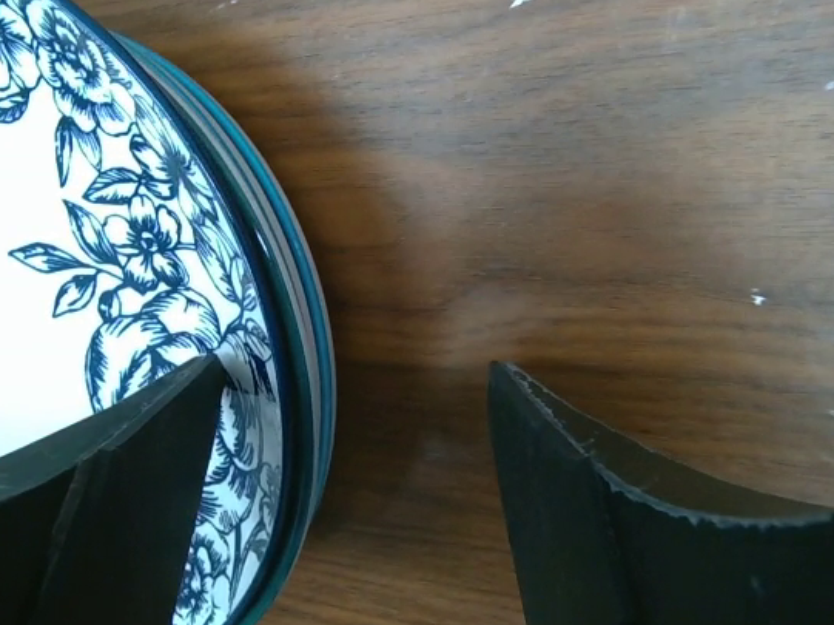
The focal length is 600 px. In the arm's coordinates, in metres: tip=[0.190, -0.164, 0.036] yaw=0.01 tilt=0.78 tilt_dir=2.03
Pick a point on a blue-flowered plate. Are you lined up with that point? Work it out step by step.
Blue-flowered plate: at (71, 255)
Where the gripper would land, going straight down: (351, 378)
Error right in the image ≈ -0.074 m
Error up in the image ≈ 0.029 m
Image right, in the arm's axes = (cos(yaw), sin(yaw)) = (cos(0.01), sin(0.01)) = (1.000, 0.010)
Image up, in the arm's axes = (-sin(yaw), cos(yaw)) = (-0.010, 1.000)
Move = error right * image right + error up * image up = -0.074 * (1.000, 0.010) + 0.029 * (-0.010, 1.000) = (-0.074, 0.028) m
Target = tip + move = (0.190, -0.164) + (-0.074, 0.028) = (0.116, -0.136) m
Length of the move = sqrt((-0.074)^2 + 0.028^2) = 0.079 m
Lined up (within 0.02 m)? 0.079 >= 0.02, so no
